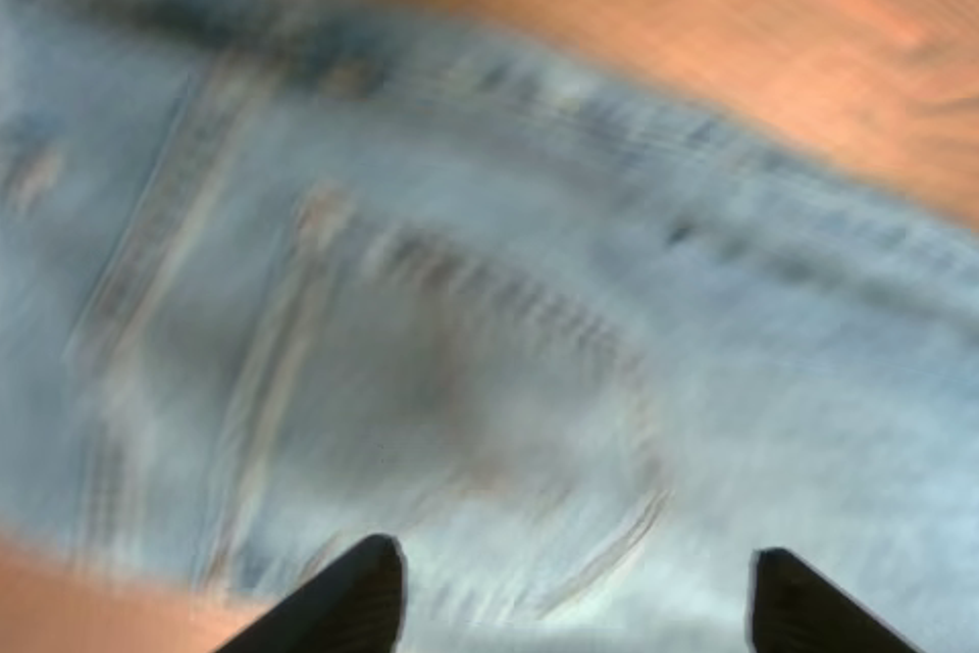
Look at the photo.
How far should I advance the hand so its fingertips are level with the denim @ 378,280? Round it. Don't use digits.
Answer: Sixteen centimetres
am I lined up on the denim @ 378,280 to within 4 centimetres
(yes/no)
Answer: No
